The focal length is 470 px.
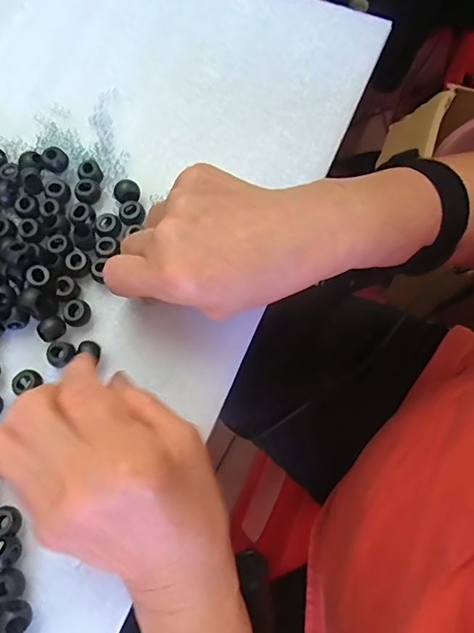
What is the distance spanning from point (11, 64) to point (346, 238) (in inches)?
12.05

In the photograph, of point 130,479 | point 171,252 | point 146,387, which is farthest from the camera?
point 146,387

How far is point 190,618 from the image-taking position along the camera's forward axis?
22.2 cm

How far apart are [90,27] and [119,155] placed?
0.12m

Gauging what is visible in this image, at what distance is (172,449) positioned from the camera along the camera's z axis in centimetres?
22.5

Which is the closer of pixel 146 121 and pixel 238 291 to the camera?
pixel 238 291

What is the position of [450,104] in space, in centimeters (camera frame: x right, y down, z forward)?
(25.5, -25.3, 56.0)

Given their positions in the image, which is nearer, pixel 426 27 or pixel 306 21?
pixel 306 21

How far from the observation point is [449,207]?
28.7 centimetres

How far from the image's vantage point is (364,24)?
13.56 inches

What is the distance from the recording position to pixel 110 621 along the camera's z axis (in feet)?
0.86

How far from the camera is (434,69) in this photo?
111.1cm

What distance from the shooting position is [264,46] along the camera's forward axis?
0.35m

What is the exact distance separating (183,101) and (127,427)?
25.5 cm

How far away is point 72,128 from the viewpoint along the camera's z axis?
348mm

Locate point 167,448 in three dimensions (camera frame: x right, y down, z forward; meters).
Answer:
(-0.033, 0.063, 0.222)

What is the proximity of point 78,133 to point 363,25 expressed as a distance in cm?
22.4

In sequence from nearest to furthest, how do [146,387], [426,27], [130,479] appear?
1. [130,479]
2. [146,387]
3. [426,27]

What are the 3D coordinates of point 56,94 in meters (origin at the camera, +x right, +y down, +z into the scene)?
(-0.139, -0.171, 0.361)

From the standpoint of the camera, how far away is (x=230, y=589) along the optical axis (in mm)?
237

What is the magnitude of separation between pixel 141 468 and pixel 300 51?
31.7 cm

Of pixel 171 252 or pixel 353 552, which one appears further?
pixel 353 552

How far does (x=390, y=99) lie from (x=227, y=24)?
105.1 cm
